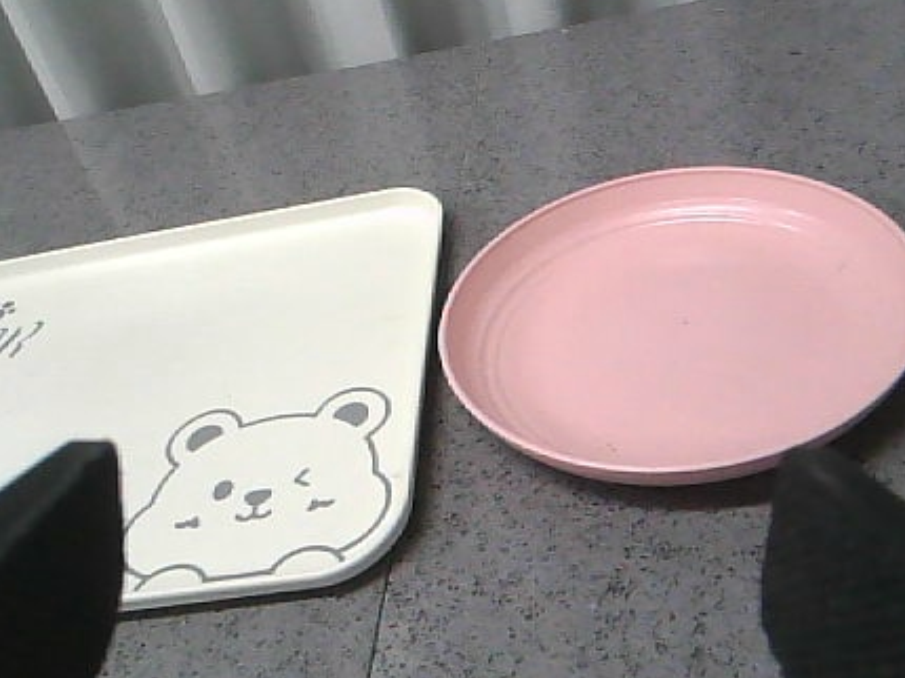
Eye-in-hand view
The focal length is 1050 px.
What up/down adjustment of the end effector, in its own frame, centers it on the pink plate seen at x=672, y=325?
116 mm down
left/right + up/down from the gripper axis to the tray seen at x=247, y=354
97 mm left; 154 mm down
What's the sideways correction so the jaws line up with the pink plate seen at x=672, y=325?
96 mm right
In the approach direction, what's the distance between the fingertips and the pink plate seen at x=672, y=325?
Around 305 mm
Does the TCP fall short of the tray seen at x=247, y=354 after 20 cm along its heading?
Yes
